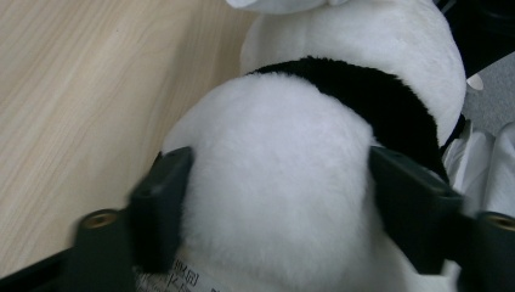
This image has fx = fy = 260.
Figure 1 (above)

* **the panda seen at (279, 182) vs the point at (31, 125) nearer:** the panda seen at (279, 182)
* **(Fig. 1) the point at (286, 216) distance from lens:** 0.08 meters
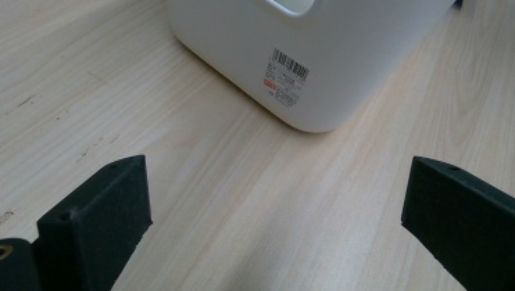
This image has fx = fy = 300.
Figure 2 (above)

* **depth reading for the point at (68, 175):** 0.18 meters
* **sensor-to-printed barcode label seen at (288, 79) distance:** 0.19 meters
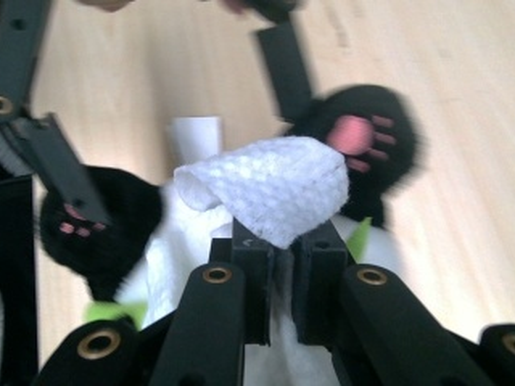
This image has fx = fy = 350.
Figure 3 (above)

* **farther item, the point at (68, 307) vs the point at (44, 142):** the point at (68, 307)
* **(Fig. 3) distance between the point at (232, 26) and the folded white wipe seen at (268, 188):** 0.25 meters
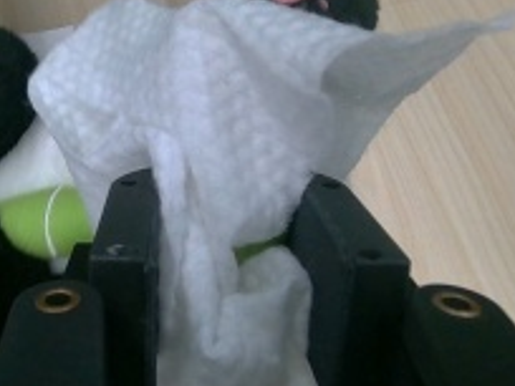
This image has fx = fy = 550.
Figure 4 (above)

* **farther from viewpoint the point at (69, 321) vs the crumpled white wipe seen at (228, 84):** the crumpled white wipe seen at (228, 84)
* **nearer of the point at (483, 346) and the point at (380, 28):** the point at (483, 346)
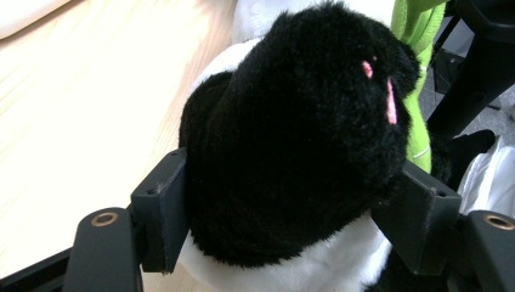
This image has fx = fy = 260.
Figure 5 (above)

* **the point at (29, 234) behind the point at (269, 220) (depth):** 0.10 meters
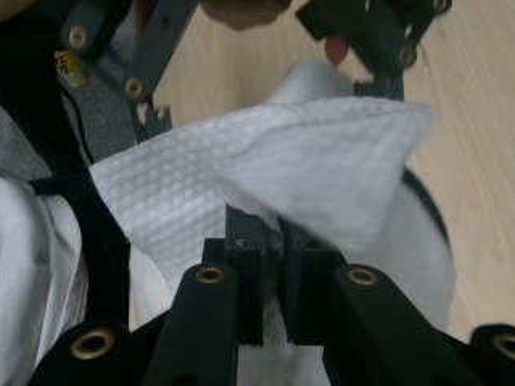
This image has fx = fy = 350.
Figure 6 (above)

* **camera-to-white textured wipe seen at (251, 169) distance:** 0.10 meters
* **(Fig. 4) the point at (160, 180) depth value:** 0.09 meters
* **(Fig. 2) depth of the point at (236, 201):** 0.19 meters
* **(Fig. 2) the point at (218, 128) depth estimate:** 0.22 meters
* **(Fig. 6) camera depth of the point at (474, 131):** 0.29 meters
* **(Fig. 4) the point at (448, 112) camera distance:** 0.31 meters
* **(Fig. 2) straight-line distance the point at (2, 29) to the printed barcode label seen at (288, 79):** 0.22 meters
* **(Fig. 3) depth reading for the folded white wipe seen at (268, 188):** 0.09 meters
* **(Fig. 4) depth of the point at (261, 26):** 0.10 meters
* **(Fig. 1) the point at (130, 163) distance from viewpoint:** 0.18 meters
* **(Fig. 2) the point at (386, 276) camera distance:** 0.18 meters
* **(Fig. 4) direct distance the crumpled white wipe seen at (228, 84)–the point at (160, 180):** 0.02 meters
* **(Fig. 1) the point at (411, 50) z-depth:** 0.11 meters
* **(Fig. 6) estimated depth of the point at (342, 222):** 0.09 meters
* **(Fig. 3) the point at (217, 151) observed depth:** 0.26 meters
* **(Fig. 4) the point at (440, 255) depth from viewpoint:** 0.28 meters
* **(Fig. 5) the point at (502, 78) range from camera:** 0.37 meters
